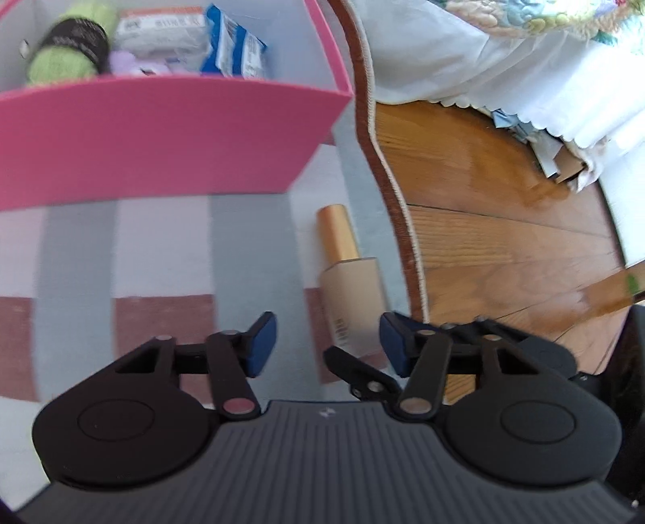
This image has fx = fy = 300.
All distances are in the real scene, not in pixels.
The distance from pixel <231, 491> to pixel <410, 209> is 11 in.
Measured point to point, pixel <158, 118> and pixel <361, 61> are 9 in apart.
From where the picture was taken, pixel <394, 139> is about 13 in away.
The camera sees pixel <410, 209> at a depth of 12 in.
